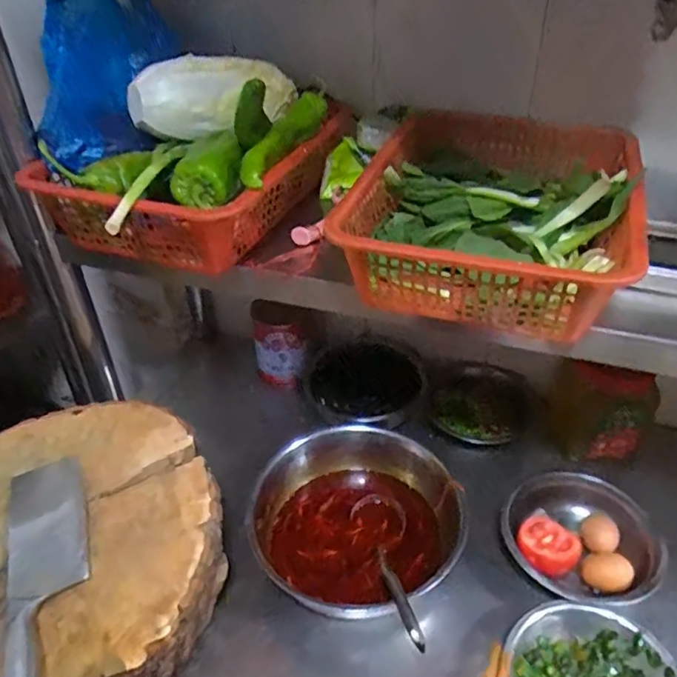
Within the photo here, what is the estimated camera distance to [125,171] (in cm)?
57.1

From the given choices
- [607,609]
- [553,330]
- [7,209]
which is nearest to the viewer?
[553,330]

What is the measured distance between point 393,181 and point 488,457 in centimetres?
44.3

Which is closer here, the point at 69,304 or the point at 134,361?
the point at 69,304

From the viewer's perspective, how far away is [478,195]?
1.873 ft

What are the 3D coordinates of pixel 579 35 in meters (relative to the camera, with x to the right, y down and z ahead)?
(0.290, -0.364, 0.712)

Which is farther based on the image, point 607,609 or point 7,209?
point 7,209

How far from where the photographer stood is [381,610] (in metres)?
0.666

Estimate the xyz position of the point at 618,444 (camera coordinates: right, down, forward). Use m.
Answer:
(0.386, 0.146, 0.816)

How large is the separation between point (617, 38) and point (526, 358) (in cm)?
42.1

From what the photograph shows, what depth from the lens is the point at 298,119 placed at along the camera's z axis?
0.639m

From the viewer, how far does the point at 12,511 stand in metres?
0.641

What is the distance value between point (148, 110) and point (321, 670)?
622 millimetres

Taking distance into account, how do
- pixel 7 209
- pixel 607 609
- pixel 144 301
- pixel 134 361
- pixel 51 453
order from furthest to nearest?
pixel 134 361
pixel 144 301
pixel 7 209
pixel 51 453
pixel 607 609

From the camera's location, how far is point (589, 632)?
24.72 inches

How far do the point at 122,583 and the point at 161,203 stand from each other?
362mm

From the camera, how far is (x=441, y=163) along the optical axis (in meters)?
0.709

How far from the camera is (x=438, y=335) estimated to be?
0.877 meters

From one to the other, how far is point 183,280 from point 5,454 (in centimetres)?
43.0

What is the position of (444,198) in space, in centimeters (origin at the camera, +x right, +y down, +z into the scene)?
(10.3, -13.7, 57.9)

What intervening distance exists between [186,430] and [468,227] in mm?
406

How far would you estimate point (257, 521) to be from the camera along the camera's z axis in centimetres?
75.2
